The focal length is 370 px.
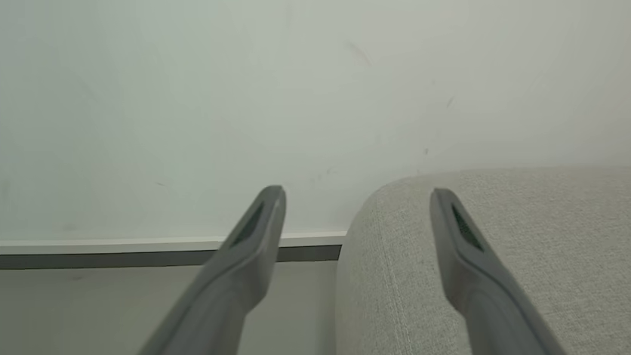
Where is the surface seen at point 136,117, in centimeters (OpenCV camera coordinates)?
(-29.0, -9.8, 63.4)

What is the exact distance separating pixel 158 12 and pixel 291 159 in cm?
30.0

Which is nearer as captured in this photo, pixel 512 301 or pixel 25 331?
pixel 512 301

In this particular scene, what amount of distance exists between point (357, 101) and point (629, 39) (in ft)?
1.544

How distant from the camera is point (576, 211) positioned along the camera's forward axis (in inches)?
12.06

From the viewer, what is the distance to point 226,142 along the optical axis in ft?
2.147

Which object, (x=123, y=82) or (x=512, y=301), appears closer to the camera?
(x=512, y=301)

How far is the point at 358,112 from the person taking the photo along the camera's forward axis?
2.042ft

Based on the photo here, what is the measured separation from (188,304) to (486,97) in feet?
2.093

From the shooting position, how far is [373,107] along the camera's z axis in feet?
2.026

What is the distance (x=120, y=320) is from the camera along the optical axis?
26.80 inches

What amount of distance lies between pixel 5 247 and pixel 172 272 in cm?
31.2

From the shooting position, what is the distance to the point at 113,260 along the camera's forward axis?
0.787 meters

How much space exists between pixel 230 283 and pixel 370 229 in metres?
0.309

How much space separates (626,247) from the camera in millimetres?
260

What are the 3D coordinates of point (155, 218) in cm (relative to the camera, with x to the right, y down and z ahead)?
(-30.2, 7.8, 73.7)

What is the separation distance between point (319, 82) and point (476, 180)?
0.314 metres

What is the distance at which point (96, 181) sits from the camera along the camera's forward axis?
0.695m

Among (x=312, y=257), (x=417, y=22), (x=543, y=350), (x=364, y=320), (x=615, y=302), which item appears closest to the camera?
(x=543, y=350)

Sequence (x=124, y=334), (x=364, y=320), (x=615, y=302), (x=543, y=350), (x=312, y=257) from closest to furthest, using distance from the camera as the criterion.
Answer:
(x=543, y=350), (x=615, y=302), (x=364, y=320), (x=124, y=334), (x=312, y=257)

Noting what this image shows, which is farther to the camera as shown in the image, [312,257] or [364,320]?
[312,257]

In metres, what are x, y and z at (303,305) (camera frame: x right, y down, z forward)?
(-0.023, 0.239, 0.692)

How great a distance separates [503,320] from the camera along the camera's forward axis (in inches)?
2.52
